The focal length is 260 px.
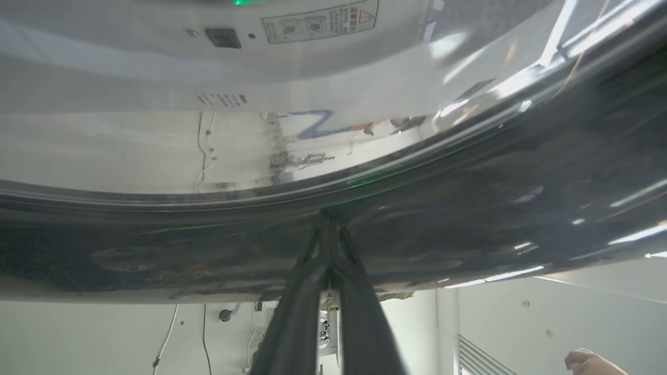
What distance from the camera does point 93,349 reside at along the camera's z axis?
58.0 centimetres

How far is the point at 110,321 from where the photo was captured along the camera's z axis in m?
0.655

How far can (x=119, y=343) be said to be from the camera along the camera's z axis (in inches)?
26.02
